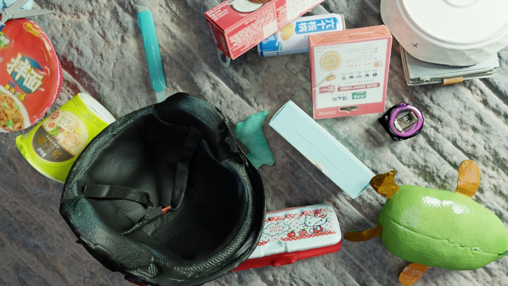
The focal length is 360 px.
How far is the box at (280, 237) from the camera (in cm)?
57.5
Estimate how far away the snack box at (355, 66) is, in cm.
55.5
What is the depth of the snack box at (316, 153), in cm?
56.8
